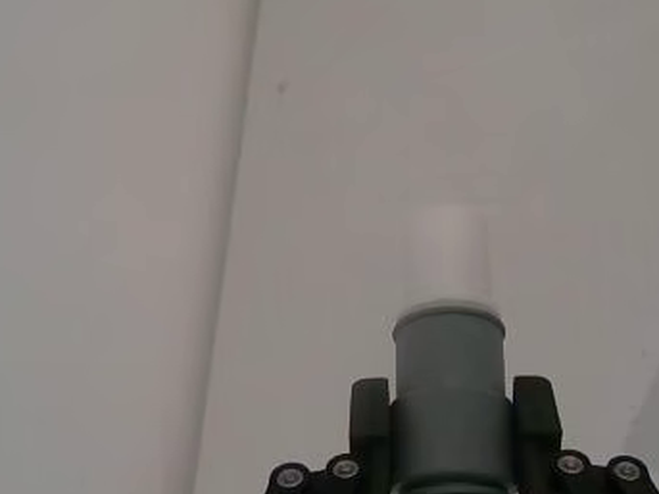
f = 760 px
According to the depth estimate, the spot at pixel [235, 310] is sixteen inches from the camera.
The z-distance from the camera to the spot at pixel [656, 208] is twelve inches.
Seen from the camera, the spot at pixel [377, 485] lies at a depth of five inches.
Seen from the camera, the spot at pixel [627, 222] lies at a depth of twelve inches.
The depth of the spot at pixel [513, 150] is fourteen inches.
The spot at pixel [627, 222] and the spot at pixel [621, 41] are five inches apart.
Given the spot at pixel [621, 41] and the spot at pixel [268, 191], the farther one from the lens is the spot at pixel [268, 191].
